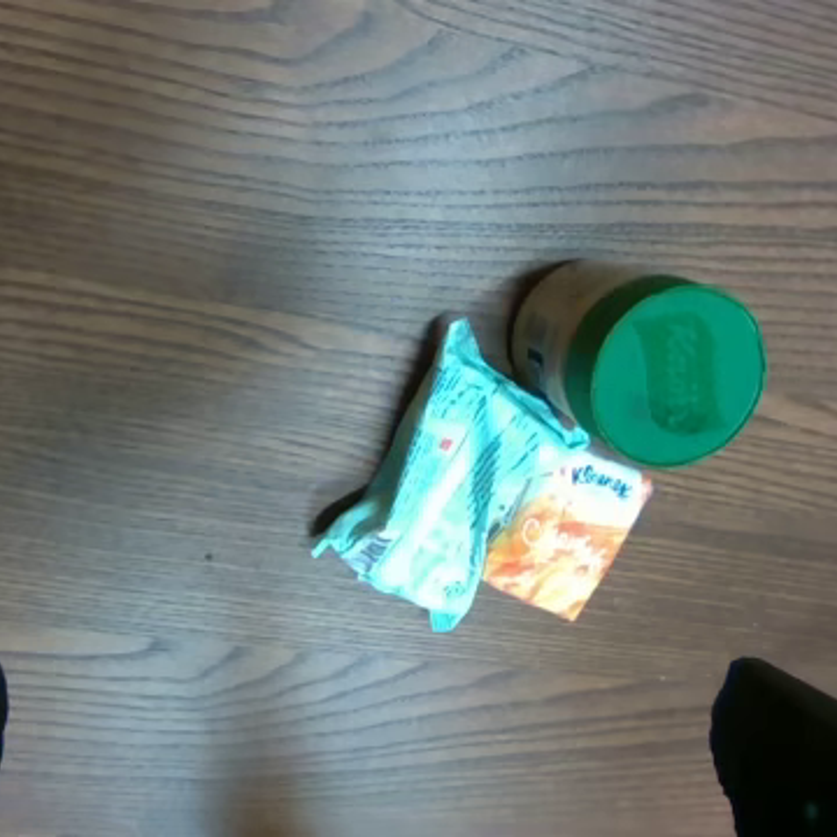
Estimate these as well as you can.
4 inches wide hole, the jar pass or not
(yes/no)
yes
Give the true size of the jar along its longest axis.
approx. 3.8 inches
